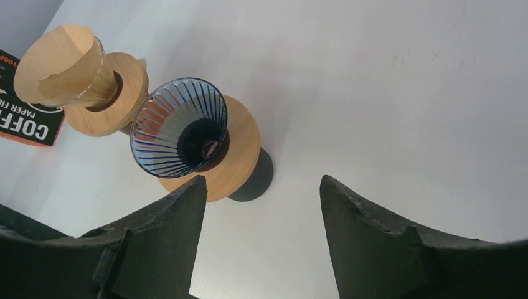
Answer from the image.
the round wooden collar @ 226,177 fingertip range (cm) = 12
